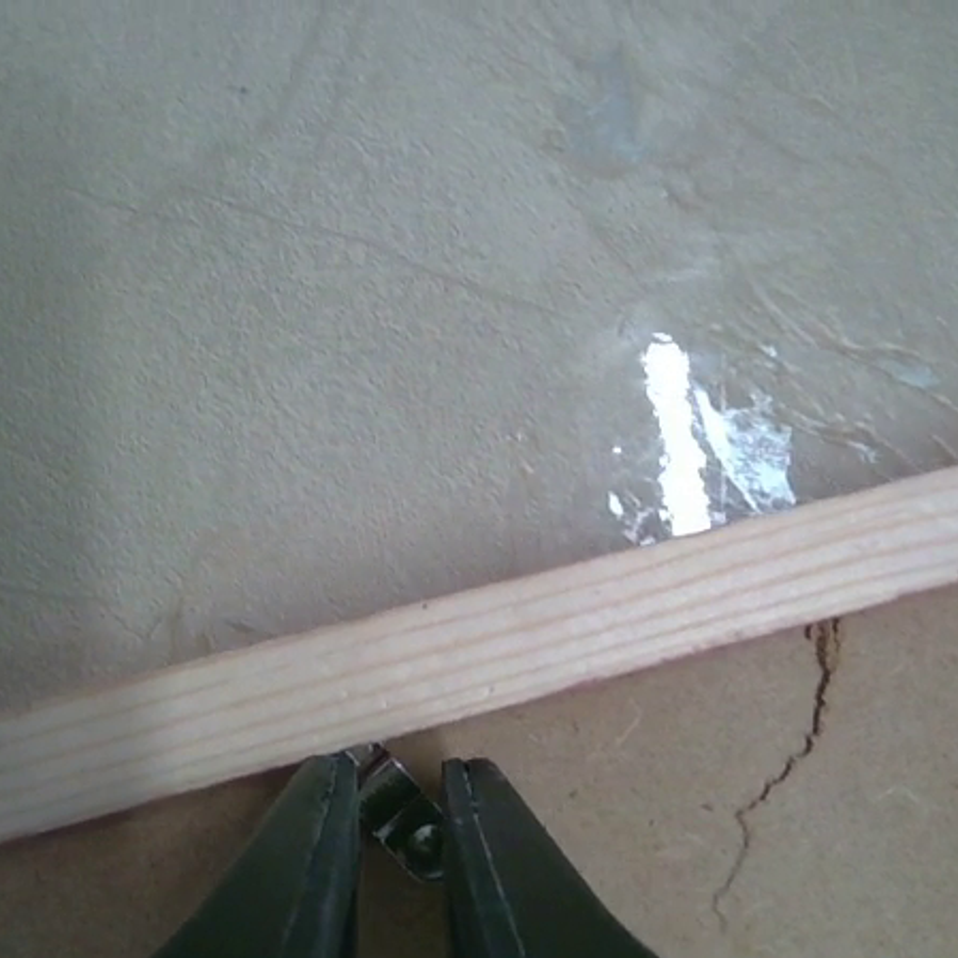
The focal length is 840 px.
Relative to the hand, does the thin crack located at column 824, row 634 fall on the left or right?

Right

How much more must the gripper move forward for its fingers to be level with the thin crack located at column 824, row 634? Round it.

0.02 m

